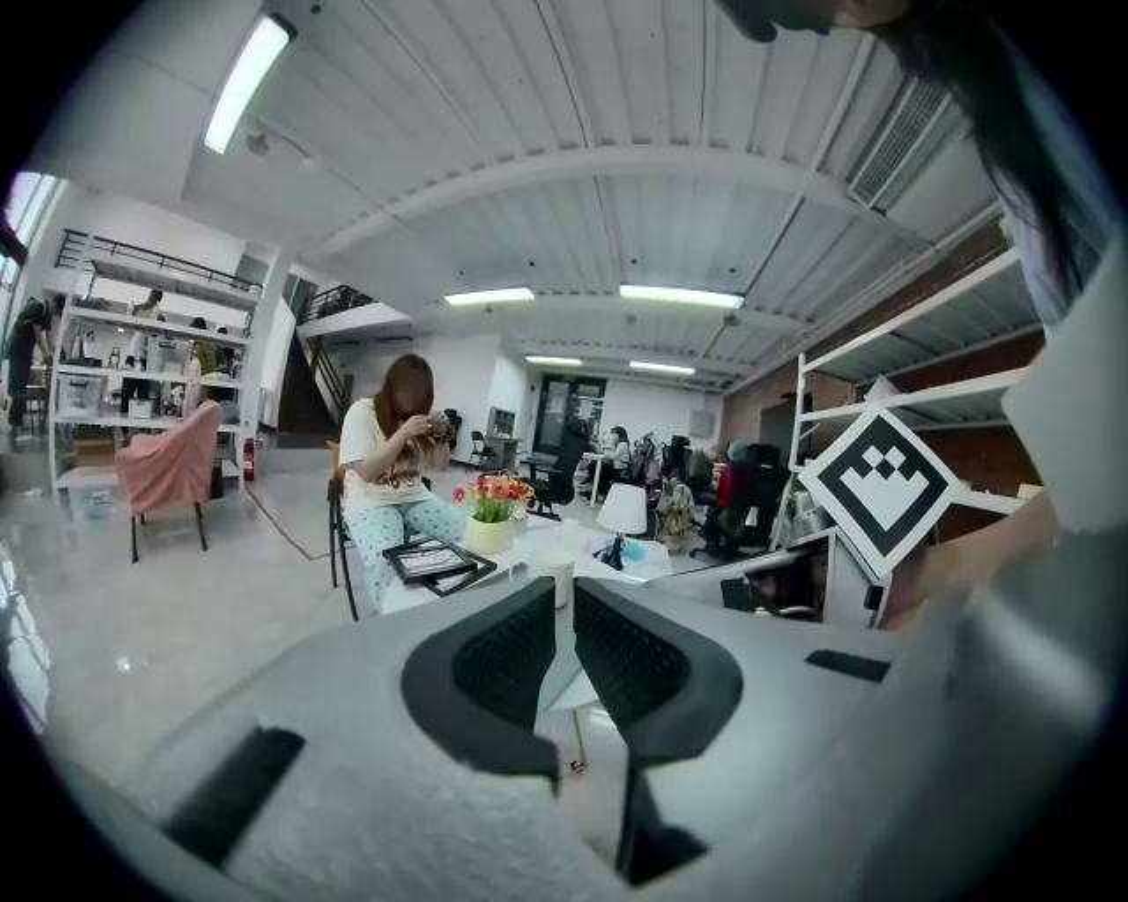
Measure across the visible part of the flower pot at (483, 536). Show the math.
Real size ≈ 11.4 cm
Edges: (464, 535), (512, 538)
Size in pixels = √((512 - 464)² + (538 - 535)²) = 48 px
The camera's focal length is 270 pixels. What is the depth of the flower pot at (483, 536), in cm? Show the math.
Depth = focal length × real size / size in pixels = 270 × 11.4 / 48 = 64.1 cm
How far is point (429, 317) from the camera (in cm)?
418.0
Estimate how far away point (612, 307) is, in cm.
341.3
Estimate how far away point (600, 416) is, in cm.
531.3
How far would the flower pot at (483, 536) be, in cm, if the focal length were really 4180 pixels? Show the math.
Depth = focal length × real size / size in pixels = 4180 × 11.4 / 48 = 992.8 cm
